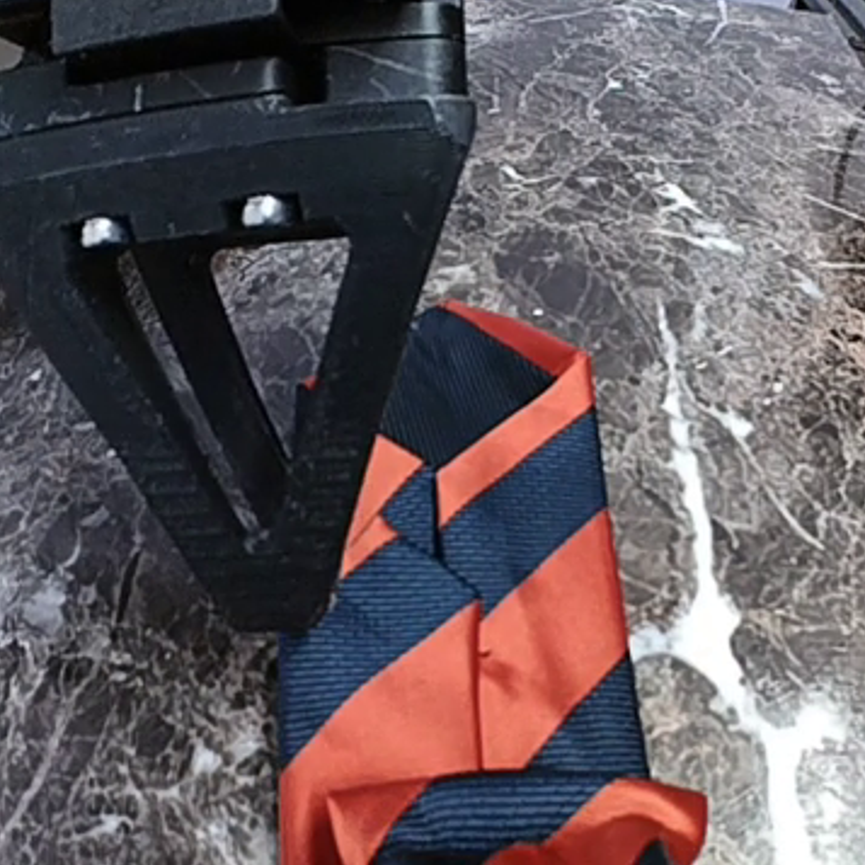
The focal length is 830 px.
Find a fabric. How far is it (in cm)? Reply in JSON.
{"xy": [466, 781], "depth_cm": 11.8}
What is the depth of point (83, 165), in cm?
8.4
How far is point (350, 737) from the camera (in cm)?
13.0
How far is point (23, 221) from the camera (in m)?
0.086
